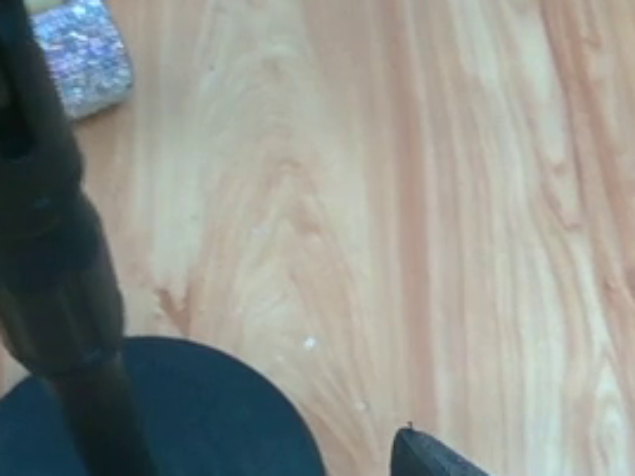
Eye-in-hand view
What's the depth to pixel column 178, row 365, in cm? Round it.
30 centimeters.
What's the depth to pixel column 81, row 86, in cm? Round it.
35 centimeters.
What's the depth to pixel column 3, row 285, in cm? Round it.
17 centimeters.
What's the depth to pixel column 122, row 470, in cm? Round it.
25 centimeters.
